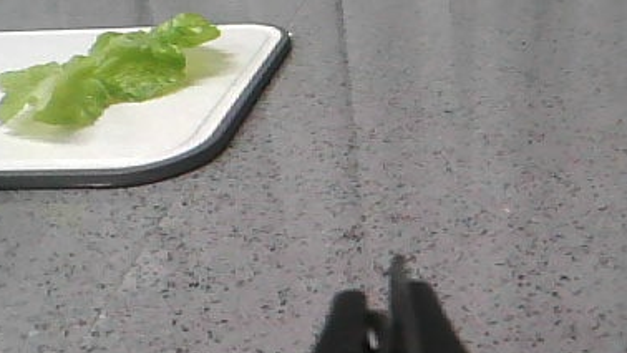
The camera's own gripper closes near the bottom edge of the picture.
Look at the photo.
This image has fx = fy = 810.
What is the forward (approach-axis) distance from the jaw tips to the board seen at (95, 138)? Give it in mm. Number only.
298

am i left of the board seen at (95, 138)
no

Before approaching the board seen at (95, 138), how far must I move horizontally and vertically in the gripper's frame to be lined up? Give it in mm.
left by 148, down by 84

